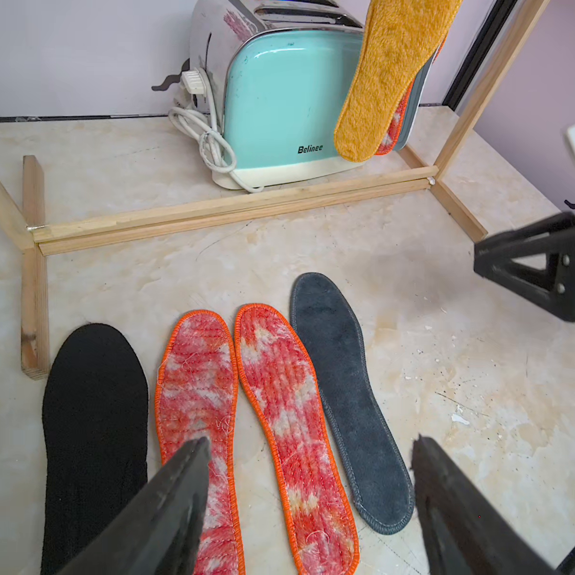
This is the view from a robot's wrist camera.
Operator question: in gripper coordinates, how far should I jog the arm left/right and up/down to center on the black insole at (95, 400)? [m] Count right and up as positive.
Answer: [-0.18, -0.13]
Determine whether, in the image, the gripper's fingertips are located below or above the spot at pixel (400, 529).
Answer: above
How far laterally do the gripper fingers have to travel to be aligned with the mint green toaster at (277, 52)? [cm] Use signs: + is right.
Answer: -3
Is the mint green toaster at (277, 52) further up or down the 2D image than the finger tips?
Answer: up
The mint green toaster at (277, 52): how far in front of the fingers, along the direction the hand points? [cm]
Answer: 36
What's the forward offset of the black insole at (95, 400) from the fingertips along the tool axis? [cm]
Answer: 14
